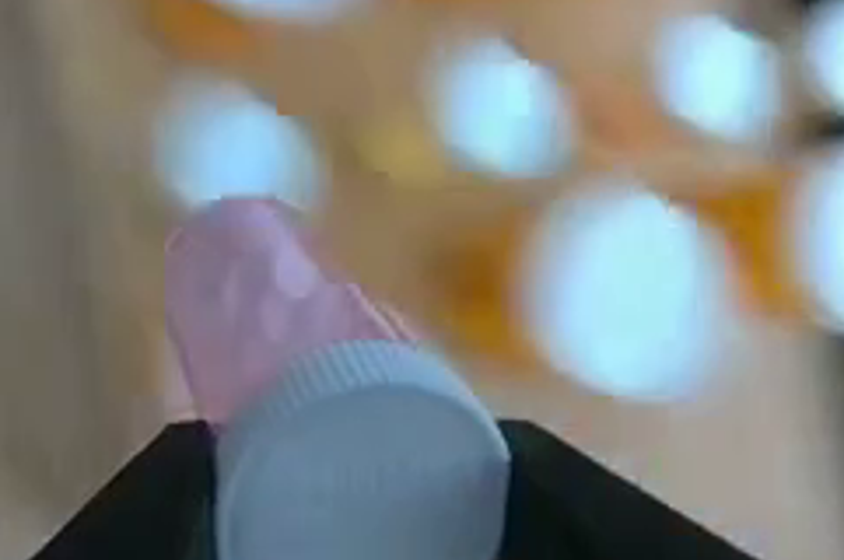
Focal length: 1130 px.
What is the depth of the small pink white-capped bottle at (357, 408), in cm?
9.4
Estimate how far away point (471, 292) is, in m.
0.303
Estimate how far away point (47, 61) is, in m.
0.325
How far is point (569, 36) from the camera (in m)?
0.314
